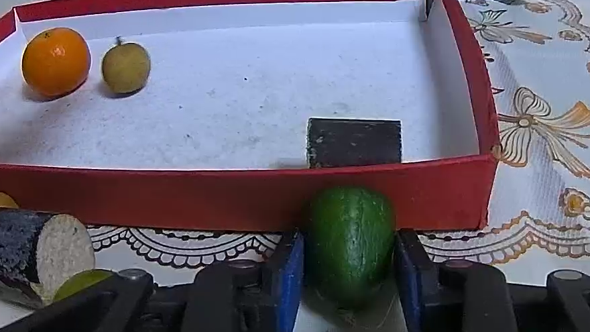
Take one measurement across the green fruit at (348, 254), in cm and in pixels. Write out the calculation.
Real size ≈ 3.8 cm
Opposite edges: (344, 308), (354, 188)
Apparent size = √((354 - 344)² + (308 - 188)²) = 120 px
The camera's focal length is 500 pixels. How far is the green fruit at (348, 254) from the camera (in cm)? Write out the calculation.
Distance from the camera = focal length × real size / apparent size = 500 × 3.8 / 120 = 15.8 cm
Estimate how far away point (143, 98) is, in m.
0.27
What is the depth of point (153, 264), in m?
0.17
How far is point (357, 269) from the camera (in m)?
0.14
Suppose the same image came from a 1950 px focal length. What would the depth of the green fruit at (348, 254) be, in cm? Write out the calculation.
Distance from the camera = focal length × real size / apparent size = 1950 × 3.8 / 120 = 61.8 cm
